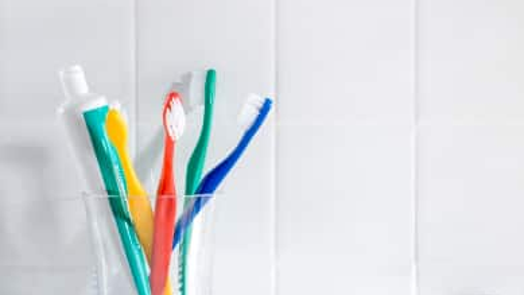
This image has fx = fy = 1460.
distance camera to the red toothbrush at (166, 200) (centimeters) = 106.3
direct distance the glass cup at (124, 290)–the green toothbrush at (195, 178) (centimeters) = 9.9
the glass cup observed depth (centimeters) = 106.3
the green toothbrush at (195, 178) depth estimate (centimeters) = 108.9
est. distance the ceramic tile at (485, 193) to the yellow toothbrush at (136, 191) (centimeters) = 27.4
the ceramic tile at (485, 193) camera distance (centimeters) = 114.4
